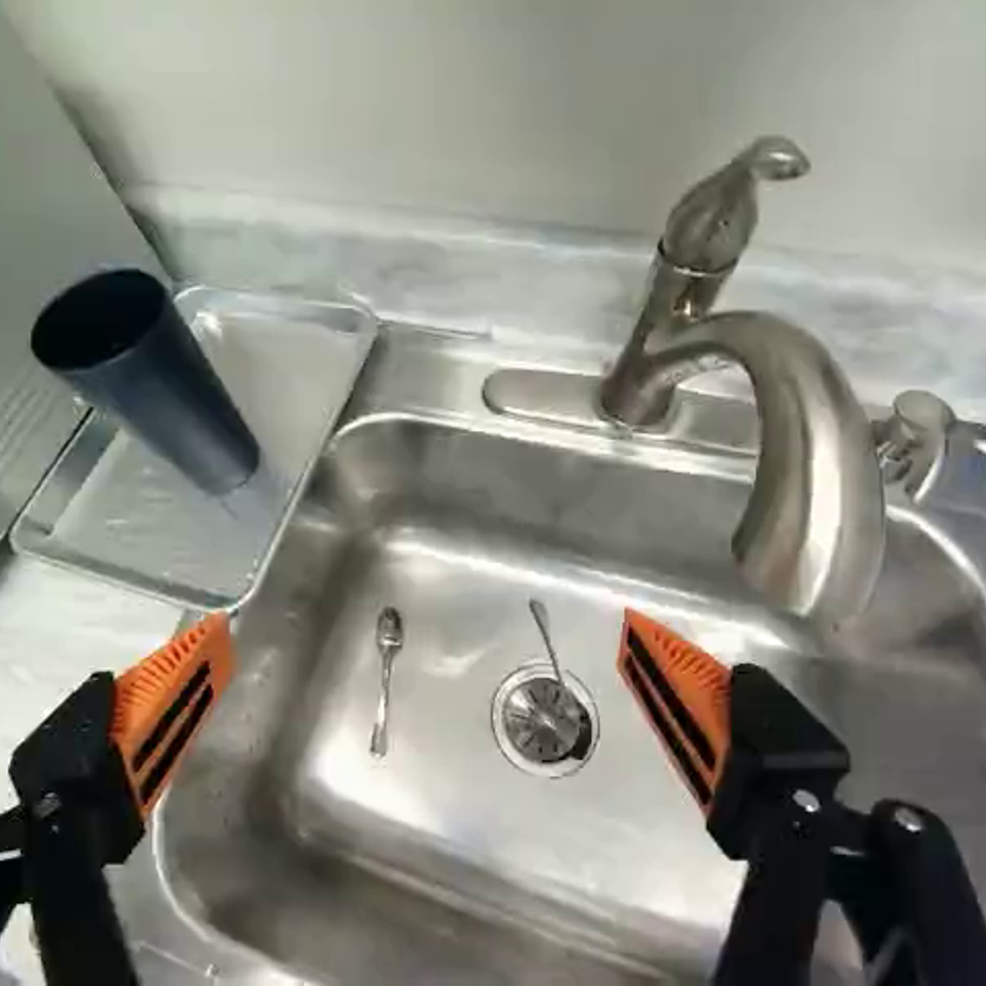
> How far is the tall dark cup from where the picture was taken? Tell me briefly.
34.8 centimeters.
> Verify: width of the drain strainer > 18 centimeters?
No
> How wide do my fingers need to spread to hold the tall dark cup? Tell me briefly.
Around 7.2 centimeters across.
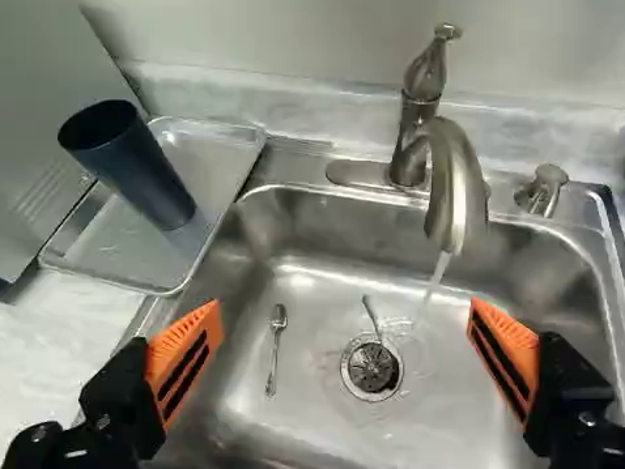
> How far is the tray from where the picture was taken? Tell me briefly.
46.0 centimeters.
> Verify: width of the dark cup > 20 centimeters?
No
> How wide do my fingers need to spread to hold the drain @ [371, 363]? Tell me briefly.
Around 10.6 centimeters across.
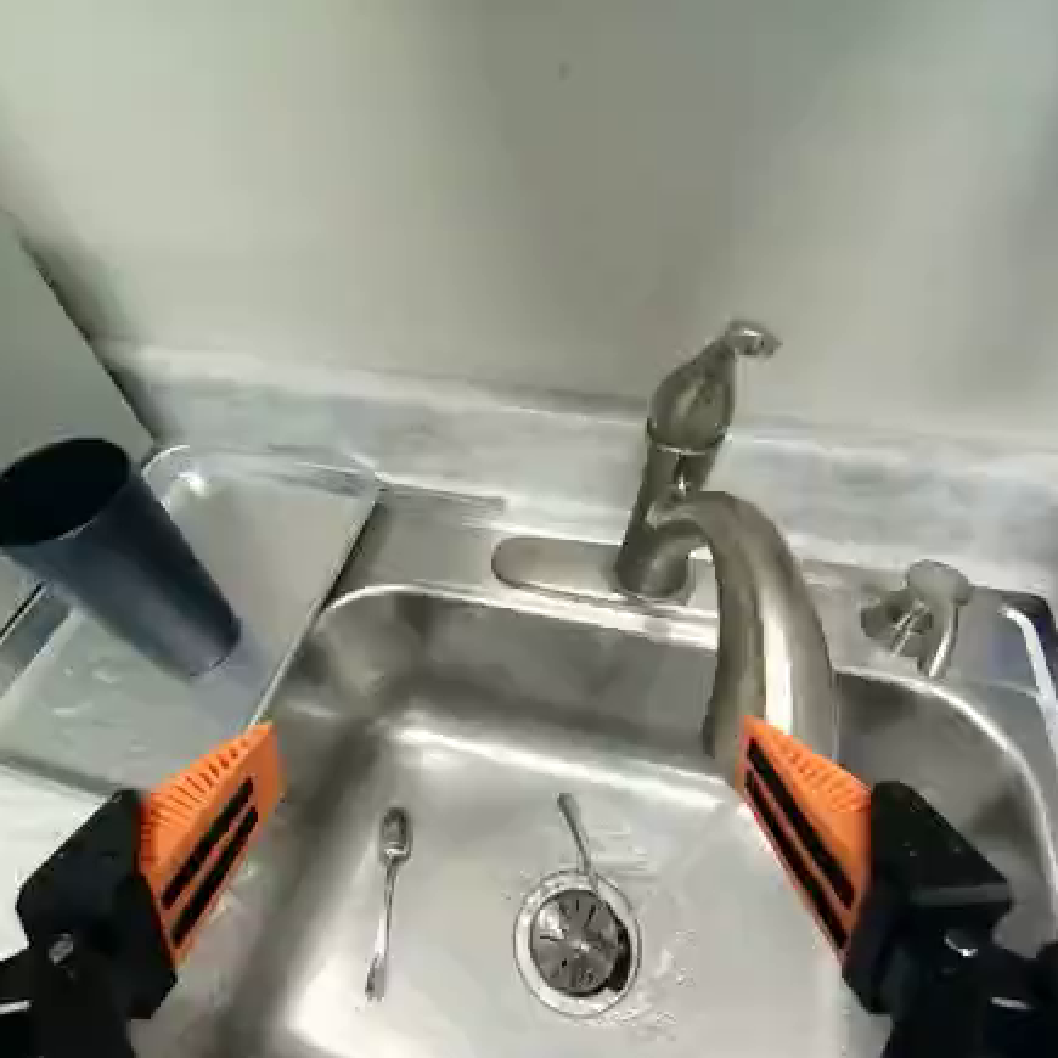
> How far is the faucet @ [777, 670] from where the picture was taken? Tell me briefly.
21.7 centimeters.
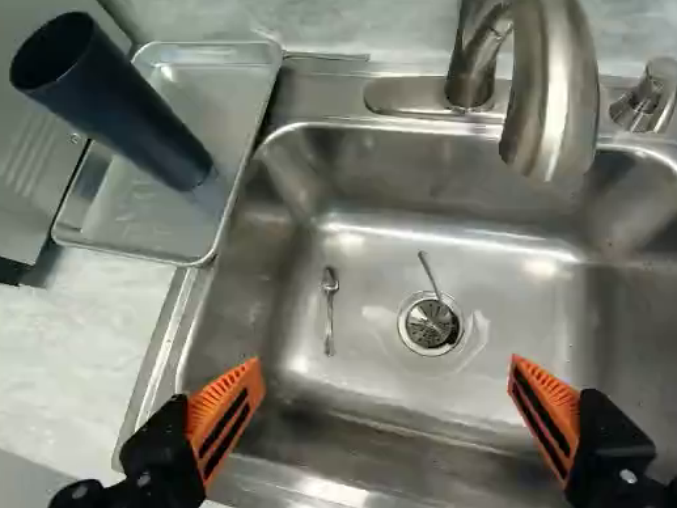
> How far is the tall dark cup from where the picture was taken? Tell me briefly.
27.2 centimeters.
